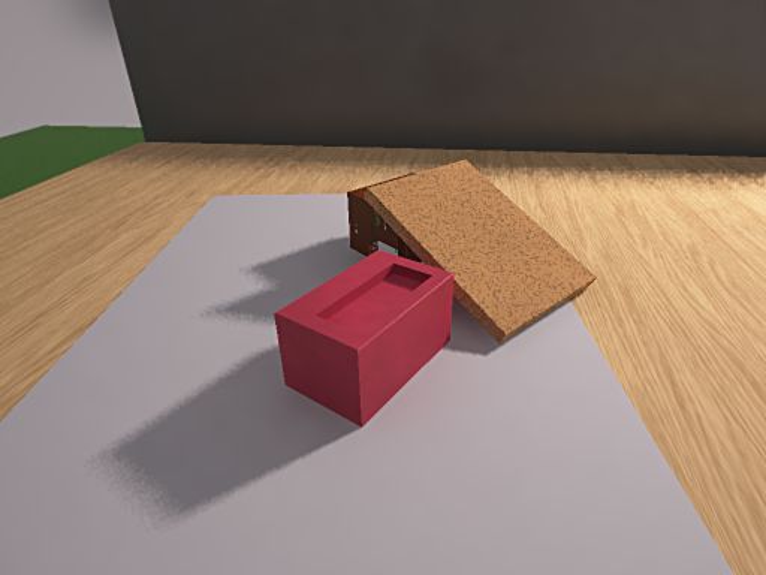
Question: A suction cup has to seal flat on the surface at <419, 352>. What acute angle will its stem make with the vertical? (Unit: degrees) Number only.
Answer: 90

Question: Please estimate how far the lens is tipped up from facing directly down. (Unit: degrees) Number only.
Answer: 60

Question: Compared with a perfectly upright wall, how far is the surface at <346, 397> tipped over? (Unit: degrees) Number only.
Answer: 0

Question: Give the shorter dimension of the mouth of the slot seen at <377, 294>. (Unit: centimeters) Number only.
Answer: 3

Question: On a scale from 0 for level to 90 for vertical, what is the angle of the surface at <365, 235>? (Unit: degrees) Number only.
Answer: 90

